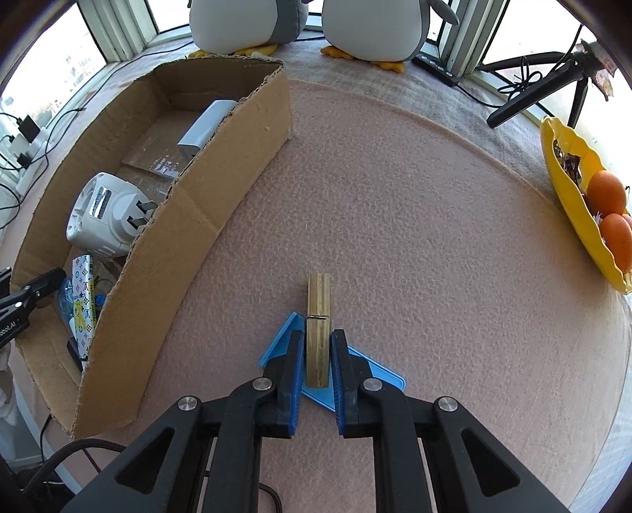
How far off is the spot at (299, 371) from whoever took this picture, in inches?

3.4 inches

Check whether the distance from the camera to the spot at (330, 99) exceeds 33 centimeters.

no

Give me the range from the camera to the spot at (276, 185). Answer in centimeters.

15.9 centimeters

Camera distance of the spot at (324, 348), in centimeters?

11.1 centimeters

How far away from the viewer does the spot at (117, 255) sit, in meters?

0.122 meters

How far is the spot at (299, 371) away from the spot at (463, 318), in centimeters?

11.4 centimeters

